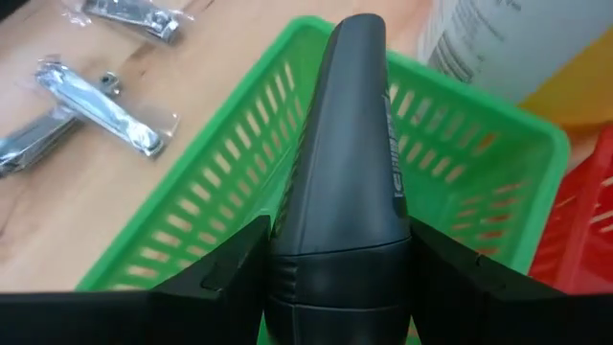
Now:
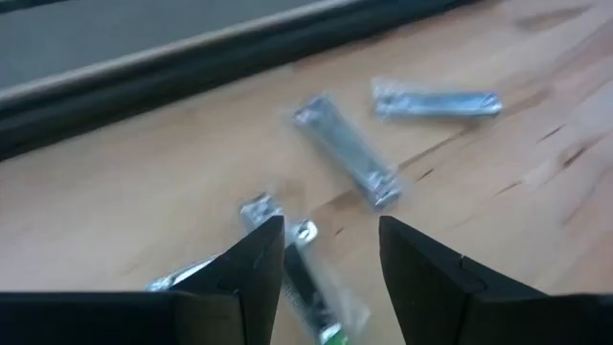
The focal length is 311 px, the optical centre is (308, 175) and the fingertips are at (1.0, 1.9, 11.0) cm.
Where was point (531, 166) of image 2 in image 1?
out of view
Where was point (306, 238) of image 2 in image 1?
[110, 84]
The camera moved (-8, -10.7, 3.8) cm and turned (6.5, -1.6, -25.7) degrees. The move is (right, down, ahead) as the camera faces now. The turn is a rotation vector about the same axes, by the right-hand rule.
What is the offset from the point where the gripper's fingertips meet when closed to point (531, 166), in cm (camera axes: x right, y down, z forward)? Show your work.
Same point in image 1: out of view, so can't triangulate
Estimated depth ≈ 19.7 cm
Right of the camera ≈ 14.3 cm
Down from the camera ≈ -0.6 cm
From the fingertips = (right, down, depth) - fingertips = (14.3, -0.6, 19.7) - (1.0, 1.9, 11.0) = (13.3, -2.5, 8.7) cm
Is that point where the fingertips would close? no
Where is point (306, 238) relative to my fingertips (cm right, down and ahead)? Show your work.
Same point in image 1: (110, 84)
Lens distortion: small
Without the rotation = (110, 84) rotated by (-6.5, 1.6, 25.7) degrees = (177, 51)
Disparity in y = 51 - 238 = -187 px
Pixels from centre = 51 - 175 = -124 px
Depth = (focal length * move down - pixels from centre * move ahead) / disparity = (311 * (-10.7) - (-124) * 3.8) / (-187) = (-3327.7 - (-471.2)) / (-187) = -2856.5 / (-187) = 15.3 cm
Right of the camera = (x - centre x) * depth / focal length = (306 - 308) * 15.3 / 311 = -0.1 cm
Down from the camera = (y - centre y) * depth / focal length = (238 - 175) * 15.3 / 311 = 3.1 cm
From the fingertips = (right, down, depth) - fingertips = (-0.1, 3.1, 15.3) - (1.0, 1.9, 11.0) = (-1.1, 1.2, 4.3) cm
Is that point where the fingertips would close? no
